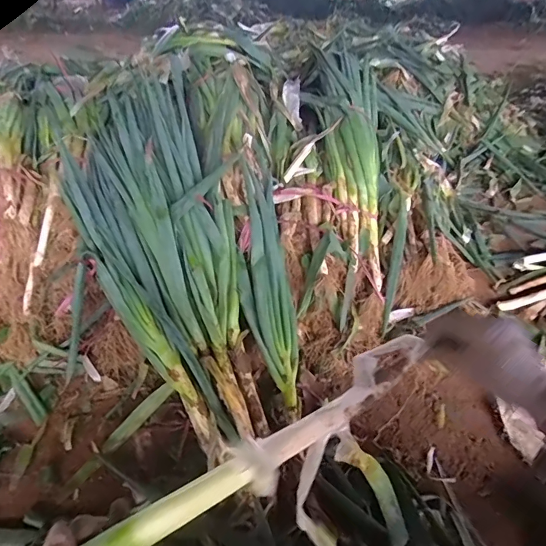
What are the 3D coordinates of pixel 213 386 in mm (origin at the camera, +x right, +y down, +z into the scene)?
(-117, 224, 826)

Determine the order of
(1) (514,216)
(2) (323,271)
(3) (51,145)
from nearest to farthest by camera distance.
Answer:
(2) (323,271)
(3) (51,145)
(1) (514,216)

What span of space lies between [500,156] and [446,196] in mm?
696

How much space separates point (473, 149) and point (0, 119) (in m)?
2.035

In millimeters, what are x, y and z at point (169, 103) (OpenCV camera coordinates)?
(-270, -440, 1087)

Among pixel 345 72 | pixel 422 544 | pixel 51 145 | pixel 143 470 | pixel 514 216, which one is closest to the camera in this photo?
pixel 422 544

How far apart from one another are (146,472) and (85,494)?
0.362 ft

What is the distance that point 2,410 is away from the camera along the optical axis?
34.82 inches

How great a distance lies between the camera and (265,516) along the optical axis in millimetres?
693

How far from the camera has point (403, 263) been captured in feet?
3.899

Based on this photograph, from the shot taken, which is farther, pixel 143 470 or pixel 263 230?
pixel 263 230

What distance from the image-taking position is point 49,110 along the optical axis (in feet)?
3.985

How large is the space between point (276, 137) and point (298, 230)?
15.74 inches

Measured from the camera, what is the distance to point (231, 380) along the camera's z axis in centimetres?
83.2

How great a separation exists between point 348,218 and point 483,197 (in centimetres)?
107.9

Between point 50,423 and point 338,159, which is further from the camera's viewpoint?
point 338,159

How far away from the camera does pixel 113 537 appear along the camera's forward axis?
11.36 inches

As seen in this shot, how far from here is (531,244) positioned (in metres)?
1.604

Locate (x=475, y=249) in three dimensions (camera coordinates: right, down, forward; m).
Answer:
(0.725, -0.083, 1.496)

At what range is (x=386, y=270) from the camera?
1189 millimetres

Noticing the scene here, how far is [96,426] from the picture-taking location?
2.825 ft

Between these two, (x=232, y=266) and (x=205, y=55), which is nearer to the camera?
(x=232, y=266)

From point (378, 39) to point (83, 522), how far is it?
2293 millimetres
